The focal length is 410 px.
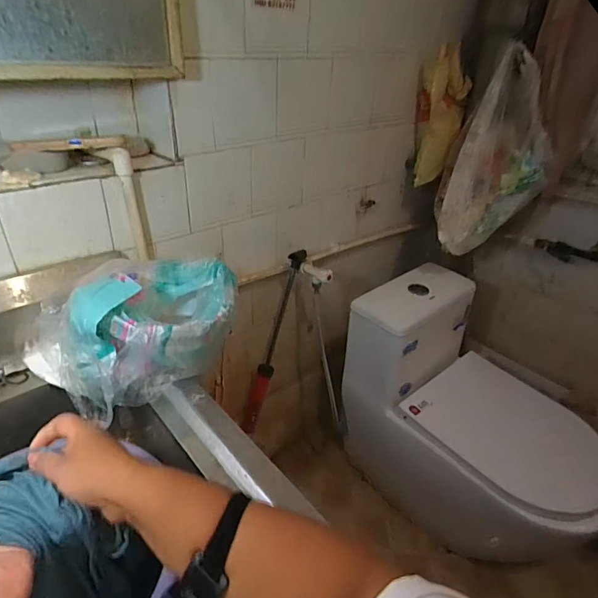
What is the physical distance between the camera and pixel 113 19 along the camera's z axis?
0.571 m

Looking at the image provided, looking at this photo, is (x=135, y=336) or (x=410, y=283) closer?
(x=135, y=336)

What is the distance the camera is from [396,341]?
3.297ft

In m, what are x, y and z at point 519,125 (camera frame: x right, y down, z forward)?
(0.533, -0.419, 1.005)

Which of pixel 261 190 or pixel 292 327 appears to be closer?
pixel 261 190

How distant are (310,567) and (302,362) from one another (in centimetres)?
105.3

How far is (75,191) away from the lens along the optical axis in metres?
0.644

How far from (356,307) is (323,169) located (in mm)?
361

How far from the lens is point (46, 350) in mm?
594

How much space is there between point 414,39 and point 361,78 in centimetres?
19.5

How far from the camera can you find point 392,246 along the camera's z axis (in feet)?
4.984

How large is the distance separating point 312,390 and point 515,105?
99.7 centimetres

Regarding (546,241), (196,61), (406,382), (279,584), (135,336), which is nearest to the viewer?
(279,584)

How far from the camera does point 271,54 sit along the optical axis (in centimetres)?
78.9

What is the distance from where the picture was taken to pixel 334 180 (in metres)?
1.084

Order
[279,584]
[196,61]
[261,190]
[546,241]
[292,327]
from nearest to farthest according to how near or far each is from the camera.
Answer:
1. [279,584]
2. [196,61]
3. [261,190]
4. [292,327]
5. [546,241]

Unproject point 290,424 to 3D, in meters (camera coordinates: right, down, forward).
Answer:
(-0.030, 0.432, 1.394)

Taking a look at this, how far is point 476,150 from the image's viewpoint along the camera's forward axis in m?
1.035

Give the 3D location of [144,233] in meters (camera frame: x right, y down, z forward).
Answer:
(-0.284, -0.120, 0.748)

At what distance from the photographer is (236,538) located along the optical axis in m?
0.328

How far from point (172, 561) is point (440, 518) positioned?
1124mm

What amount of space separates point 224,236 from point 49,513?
623 millimetres

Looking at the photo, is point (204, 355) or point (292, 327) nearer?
point (204, 355)
